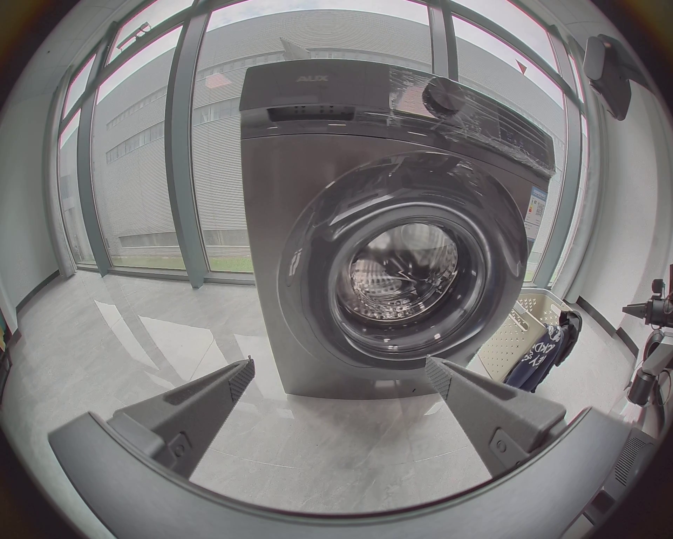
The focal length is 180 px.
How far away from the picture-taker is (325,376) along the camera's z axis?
46.8 cm

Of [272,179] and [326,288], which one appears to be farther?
[326,288]

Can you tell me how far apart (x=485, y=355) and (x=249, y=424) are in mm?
977

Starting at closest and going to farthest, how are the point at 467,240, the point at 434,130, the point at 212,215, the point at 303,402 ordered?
the point at 434,130
the point at 467,240
the point at 303,402
the point at 212,215

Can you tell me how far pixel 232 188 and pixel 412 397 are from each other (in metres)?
1.343

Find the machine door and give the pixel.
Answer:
[403,269]

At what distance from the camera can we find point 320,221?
0.813 ft

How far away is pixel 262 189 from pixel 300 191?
0.061 metres

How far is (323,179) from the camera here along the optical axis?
245 mm

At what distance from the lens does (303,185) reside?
250 millimetres

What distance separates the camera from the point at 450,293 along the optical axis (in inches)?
15.43

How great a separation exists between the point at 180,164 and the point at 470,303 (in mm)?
1446

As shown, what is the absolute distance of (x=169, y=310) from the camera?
2.783 ft

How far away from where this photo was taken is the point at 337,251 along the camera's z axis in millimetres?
286

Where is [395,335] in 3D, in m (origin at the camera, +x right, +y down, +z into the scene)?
(0.145, 0.163, 0.418)

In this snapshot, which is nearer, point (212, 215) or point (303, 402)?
point (303, 402)

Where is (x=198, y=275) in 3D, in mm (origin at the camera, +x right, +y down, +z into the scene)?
(-945, 45, 1080)

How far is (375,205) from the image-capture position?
248mm
